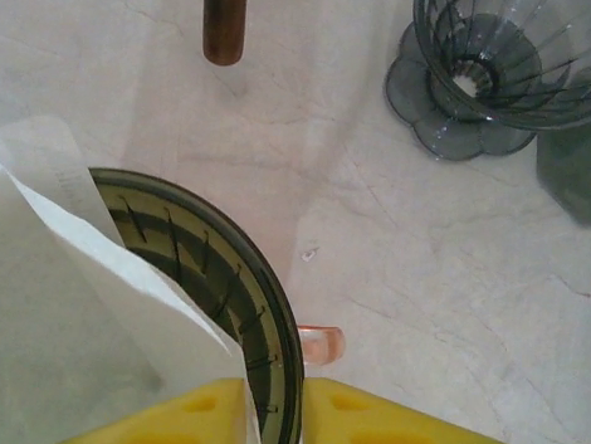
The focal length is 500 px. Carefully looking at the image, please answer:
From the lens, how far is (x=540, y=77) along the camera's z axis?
27.0 cm

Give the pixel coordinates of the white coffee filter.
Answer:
[32,330]

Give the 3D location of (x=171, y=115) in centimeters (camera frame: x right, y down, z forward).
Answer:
(-7.5, -6.4, 29.2)

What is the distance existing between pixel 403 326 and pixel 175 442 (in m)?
0.228

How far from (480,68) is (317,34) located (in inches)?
3.90

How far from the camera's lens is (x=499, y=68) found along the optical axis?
28.9 centimetres

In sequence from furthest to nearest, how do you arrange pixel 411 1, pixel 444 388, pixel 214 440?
pixel 411 1, pixel 444 388, pixel 214 440

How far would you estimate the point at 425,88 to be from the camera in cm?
29.2

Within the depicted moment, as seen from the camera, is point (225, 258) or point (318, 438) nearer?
point (318, 438)

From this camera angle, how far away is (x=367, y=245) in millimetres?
288

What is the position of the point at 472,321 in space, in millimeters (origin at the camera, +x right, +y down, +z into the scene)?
(99, 56, 285)

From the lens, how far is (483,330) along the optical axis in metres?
0.285

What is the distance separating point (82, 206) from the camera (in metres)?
0.118

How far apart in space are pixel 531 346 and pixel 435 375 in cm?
5.7

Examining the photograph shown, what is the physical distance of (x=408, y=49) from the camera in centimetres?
29.5

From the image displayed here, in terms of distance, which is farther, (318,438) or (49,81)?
(49,81)

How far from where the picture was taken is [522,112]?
9.69 inches

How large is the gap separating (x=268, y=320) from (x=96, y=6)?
0.266 metres
